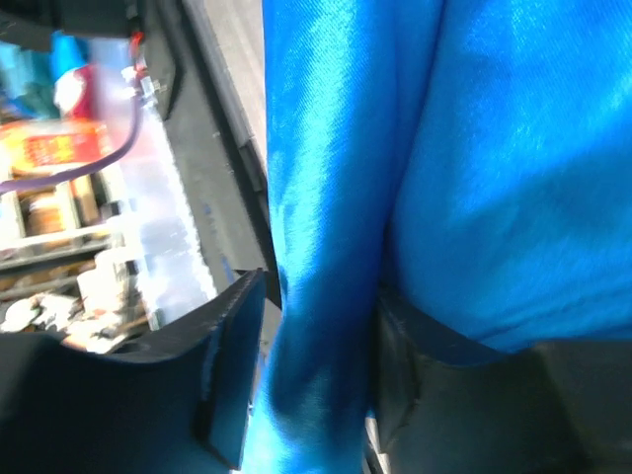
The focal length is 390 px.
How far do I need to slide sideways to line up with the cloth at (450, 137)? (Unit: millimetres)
Something like 37 mm to the right.
